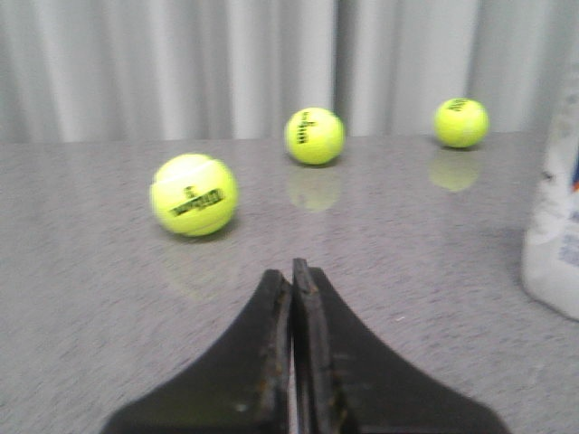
Let me know the depth of the point at x=317, y=388. Answer: 80 mm
Could you estimate how far the point at x=343, y=347 is from the camera? Answer: 78 mm
Where along the depth axis is the point at x=94, y=304, counting from the camera? Answer: 294 mm
hey which is further back, the point at x=331, y=45 or the point at x=318, y=412 Answer: the point at x=331, y=45
Could you estimate how far the point at x=123, y=399 is from the camera? Answer: 224 mm
